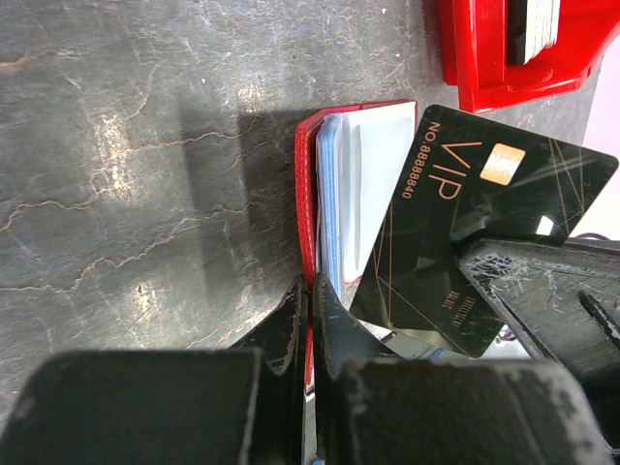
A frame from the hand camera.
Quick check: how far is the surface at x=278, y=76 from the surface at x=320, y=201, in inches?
2.6
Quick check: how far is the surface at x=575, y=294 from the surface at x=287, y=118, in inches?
5.1
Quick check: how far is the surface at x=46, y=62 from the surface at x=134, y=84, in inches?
1.0
